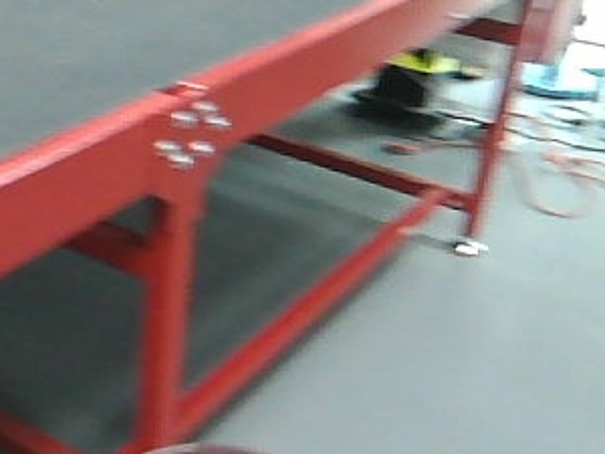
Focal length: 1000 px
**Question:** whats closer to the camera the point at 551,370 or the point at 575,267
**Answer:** Of the two, the point at 551,370 and the point at 575,267, the one nearest the camera is the point at 551,370.

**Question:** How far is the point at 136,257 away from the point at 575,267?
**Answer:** The distance of the point at 136,257 from the point at 575,267 is about 1.52 meters.

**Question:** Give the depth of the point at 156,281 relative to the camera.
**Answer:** The point at 156,281 lies at roughly 1.30 meters from the camera.

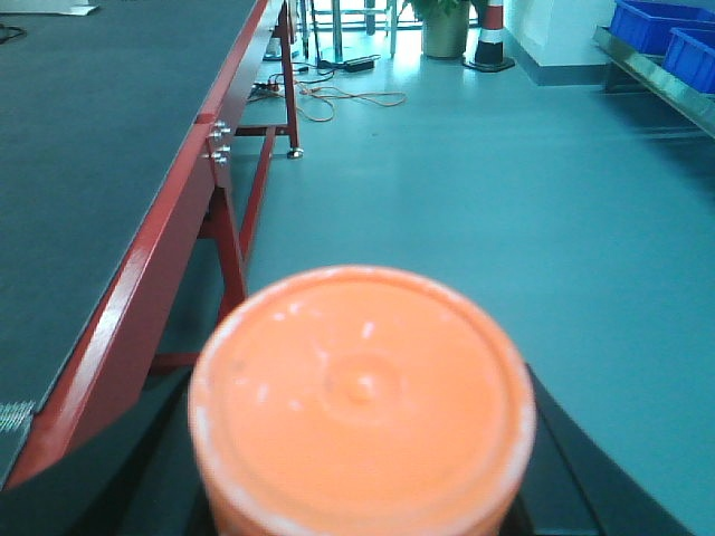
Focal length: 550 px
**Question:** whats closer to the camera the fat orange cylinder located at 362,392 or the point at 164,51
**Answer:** Of the two, the fat orange cylinder located at 362,392 and the point at 164,51, the one nearest the camera is the fat orange cylinder located at 362,392.

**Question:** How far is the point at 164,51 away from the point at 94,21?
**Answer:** The distance of the point at 164,51 from the point at 94,21 is about 0.39 meters.

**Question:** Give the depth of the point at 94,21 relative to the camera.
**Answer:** The point at 94,21 lies at roughly 1.50 meters from the camera.

